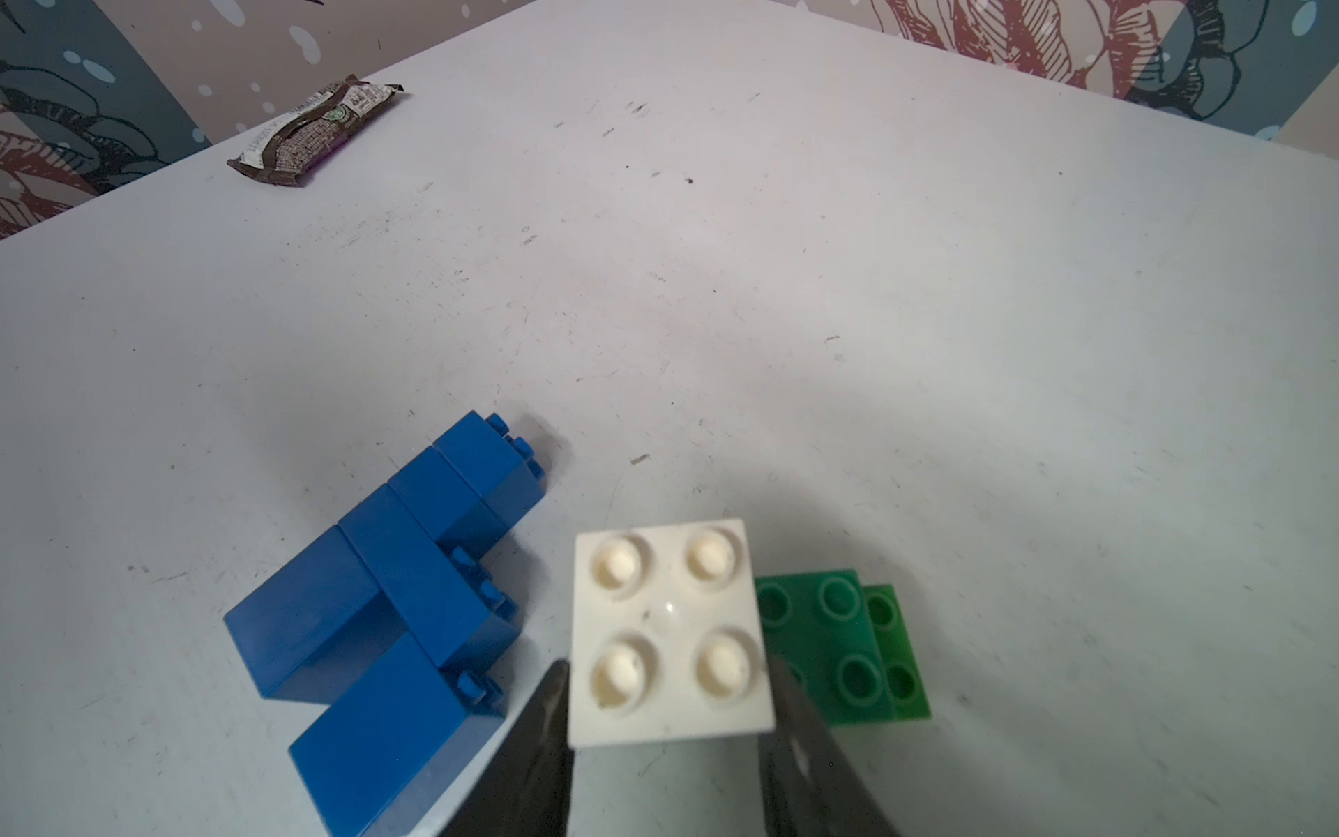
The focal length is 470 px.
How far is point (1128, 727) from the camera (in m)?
0.147
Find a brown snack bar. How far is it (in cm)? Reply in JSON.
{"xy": [314, 129], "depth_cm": 33.8}
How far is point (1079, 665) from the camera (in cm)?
15.6
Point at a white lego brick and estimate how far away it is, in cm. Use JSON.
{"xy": [667, 632], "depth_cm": 7.8}
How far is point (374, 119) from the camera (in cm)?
37.3
